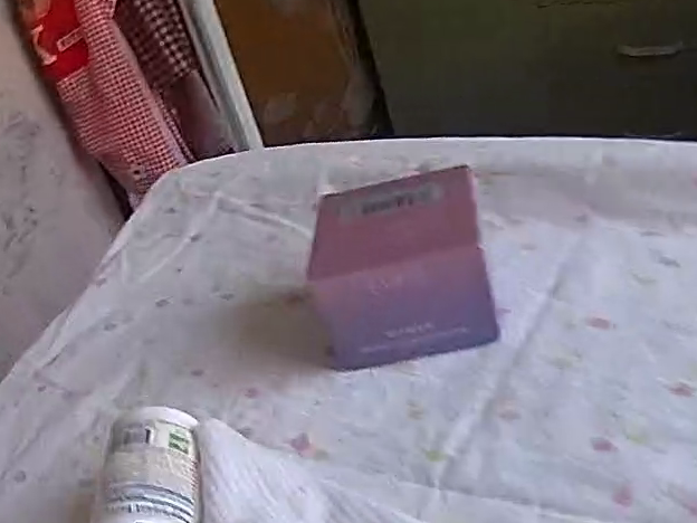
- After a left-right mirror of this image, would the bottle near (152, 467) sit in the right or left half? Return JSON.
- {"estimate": "right"}
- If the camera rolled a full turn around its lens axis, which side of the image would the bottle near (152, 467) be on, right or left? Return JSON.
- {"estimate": "left"}
